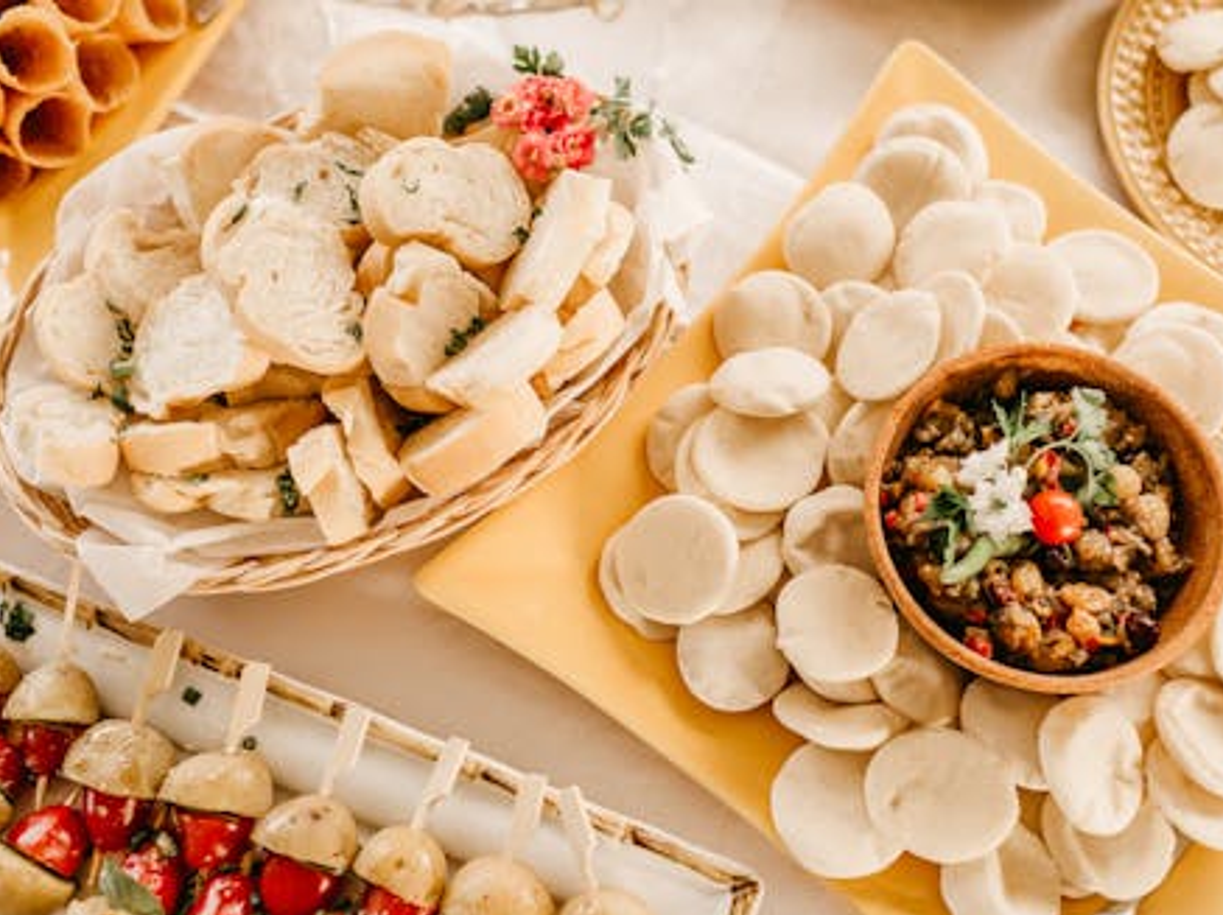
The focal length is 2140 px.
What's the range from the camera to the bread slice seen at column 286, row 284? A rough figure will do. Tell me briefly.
Roughly 81 cm.
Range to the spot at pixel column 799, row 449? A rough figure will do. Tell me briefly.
Somewhere near 85 cm.
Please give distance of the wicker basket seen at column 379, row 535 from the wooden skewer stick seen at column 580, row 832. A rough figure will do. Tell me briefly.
About 14 cm.
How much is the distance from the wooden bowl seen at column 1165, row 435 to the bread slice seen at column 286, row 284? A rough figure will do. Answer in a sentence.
That's roughly 34 cm.
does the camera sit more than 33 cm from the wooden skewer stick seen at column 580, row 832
yep
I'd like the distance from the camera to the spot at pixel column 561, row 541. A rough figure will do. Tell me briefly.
Roughly 87 cm.
